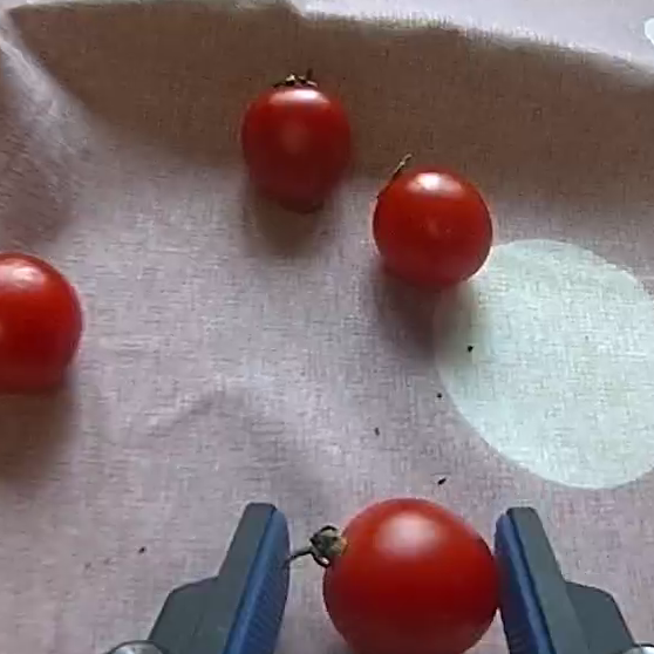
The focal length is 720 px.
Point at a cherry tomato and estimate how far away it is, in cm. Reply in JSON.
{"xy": [411, 581], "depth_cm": 10.4}
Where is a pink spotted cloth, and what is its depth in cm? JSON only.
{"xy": [633, 108], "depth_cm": 19.5}
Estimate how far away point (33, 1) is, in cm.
16.0
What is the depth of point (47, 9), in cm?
16.1
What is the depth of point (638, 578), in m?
0.142
